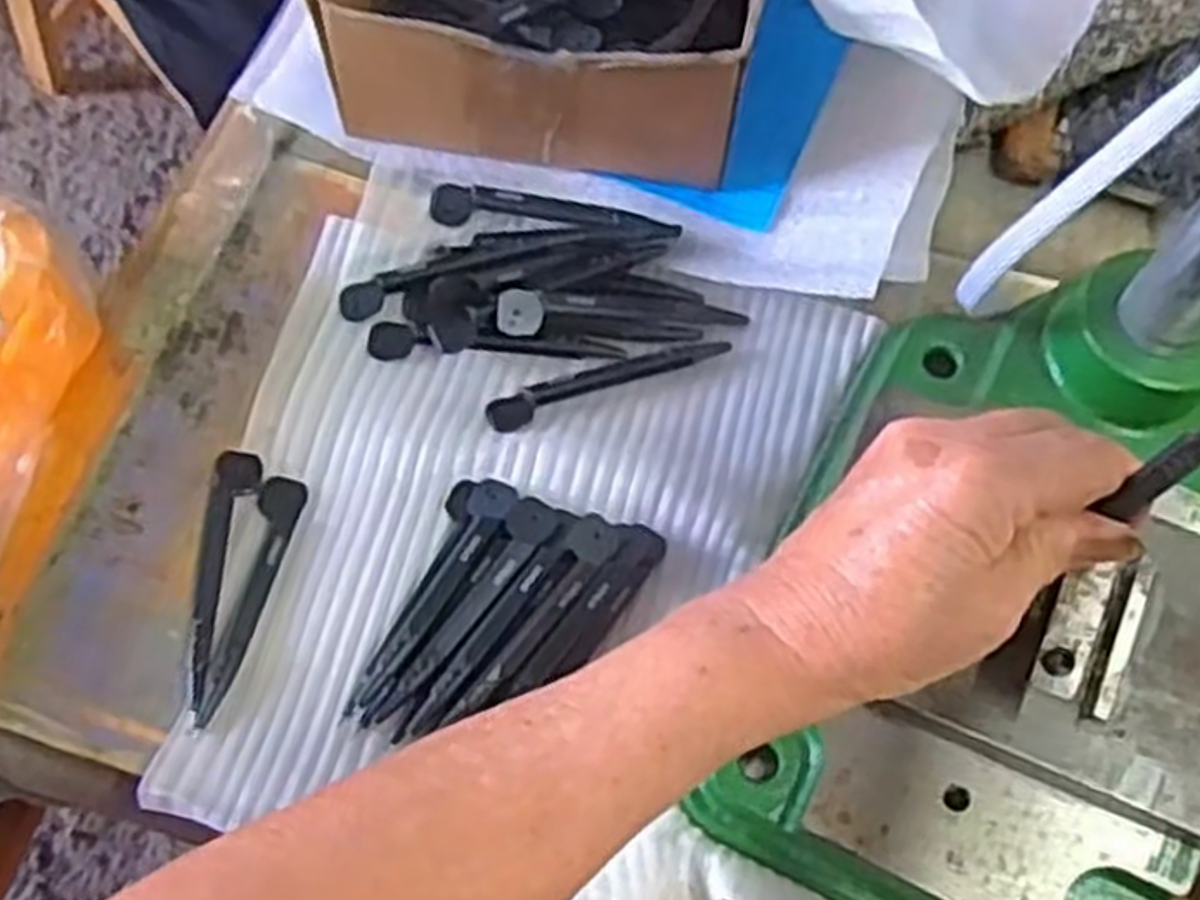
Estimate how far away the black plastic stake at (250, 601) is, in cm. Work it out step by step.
Edge pixels: (291, 479), (195, 725)
Real size ≈ 9.5 cm
Size in the image = sqrt((291 - 195)^2 + (725 - 479)^2) = 264 px
Focal length ≈ 1230 px
Distance = focal length * real size / size in the image = 1230 * 9.5 / 264 = 44.3 cm
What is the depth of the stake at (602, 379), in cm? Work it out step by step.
Edge pixels: (488, 425), (719, 340)
Real size ≈ 9.6 cm
Size in the image = sqrt((719 - 488)^2 + (425 - 340)^2) = 246 px
Distance = focal length * real size / size in the image = 1230 * 9.6 / 246 = 48.0 cm
